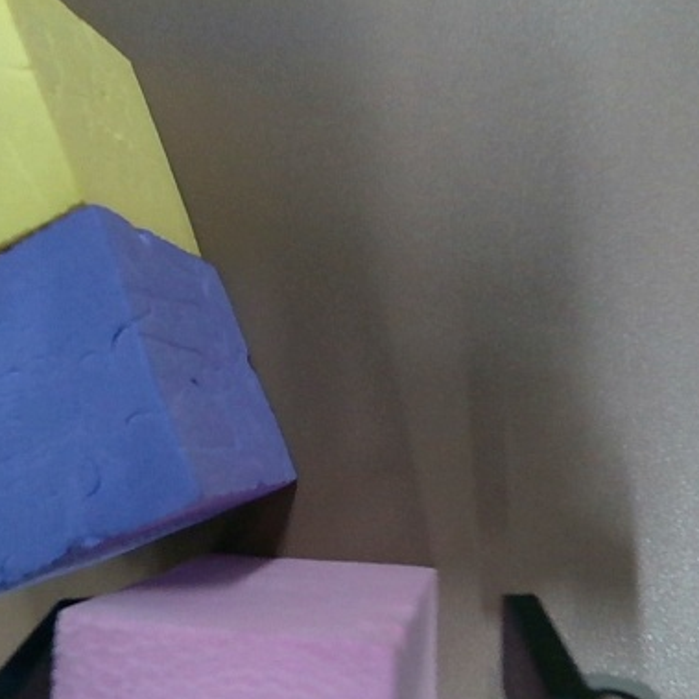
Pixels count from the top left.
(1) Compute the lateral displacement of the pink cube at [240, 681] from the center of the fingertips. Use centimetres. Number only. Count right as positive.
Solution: -0.7
